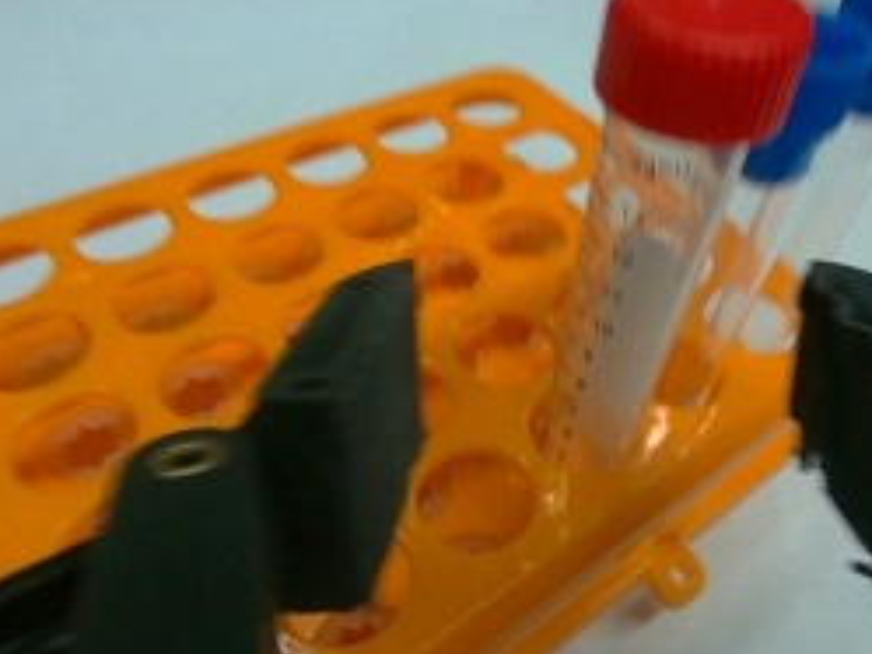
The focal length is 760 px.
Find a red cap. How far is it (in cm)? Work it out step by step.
Pixel: (705, 40)
Endpoints: (607, 30), (799, 68)
Apparent span = √((799 - 607)² + (68 - 30)²) = 196 px
Physical span ≈ 1.9 cm
Depth = focal length · physical span / apparent span = 760 · 1.9 / 196 = 7.4 cm
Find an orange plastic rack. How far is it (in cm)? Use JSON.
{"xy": [68, 333], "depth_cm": 13.7}
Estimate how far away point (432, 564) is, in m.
0.110
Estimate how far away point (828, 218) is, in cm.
12.9
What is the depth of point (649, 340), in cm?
10.3
